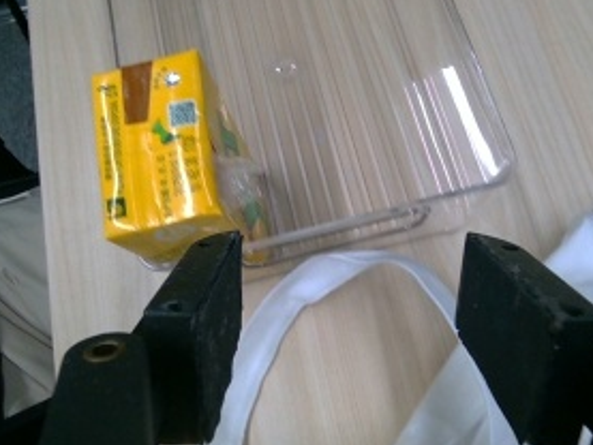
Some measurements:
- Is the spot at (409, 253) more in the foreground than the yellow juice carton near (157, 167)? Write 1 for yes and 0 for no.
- 0
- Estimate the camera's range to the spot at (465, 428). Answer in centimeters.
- Approx. 19 cm
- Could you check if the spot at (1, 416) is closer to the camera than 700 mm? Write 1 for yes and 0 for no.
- 1
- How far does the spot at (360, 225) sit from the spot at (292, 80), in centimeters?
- Approx. 10 cm
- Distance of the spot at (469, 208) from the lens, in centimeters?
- Approx. 26 cm
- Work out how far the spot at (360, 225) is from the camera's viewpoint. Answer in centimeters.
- Approx. 26 cm
